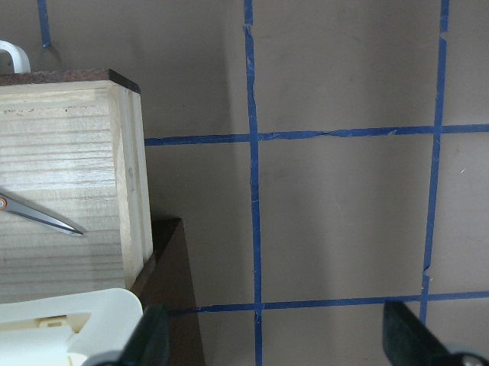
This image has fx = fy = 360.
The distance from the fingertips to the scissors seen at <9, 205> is 301 mm.
